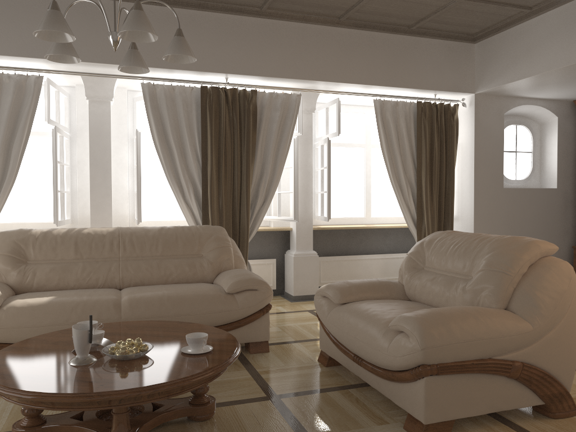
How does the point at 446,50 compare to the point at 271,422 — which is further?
the point at 446,50

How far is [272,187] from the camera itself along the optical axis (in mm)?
5036

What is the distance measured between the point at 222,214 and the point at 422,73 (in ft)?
8.68

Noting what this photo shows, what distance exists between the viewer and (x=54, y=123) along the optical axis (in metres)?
4.66

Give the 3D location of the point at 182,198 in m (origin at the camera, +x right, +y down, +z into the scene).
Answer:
(-1.00, -0.17, 4.75)

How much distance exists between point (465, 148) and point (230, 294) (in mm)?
3550

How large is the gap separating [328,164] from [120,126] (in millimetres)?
2237

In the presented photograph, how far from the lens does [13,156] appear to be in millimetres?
4276

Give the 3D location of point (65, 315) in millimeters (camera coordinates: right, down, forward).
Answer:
(-1412, 634, 3165)

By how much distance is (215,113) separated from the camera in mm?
4769

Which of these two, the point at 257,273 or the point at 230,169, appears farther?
the point at 257,273

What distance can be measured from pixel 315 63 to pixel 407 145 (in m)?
1.40

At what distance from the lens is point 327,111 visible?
226 inches

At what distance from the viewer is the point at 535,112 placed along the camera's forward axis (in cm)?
603

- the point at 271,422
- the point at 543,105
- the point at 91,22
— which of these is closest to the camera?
the point at 271,422

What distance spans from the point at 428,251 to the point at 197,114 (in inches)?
104

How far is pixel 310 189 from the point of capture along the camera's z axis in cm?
556

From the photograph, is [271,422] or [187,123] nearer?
[271,422]

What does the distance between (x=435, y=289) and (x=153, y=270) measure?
210 cm

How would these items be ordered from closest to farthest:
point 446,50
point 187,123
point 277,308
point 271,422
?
point 271,422 < point 187,123 < point 277,308 < point 446,50

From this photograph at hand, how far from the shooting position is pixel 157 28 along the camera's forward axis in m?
4.47

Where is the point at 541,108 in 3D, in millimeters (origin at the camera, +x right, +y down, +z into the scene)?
(3031, -1279, 5953)

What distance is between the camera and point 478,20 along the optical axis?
16.4ft
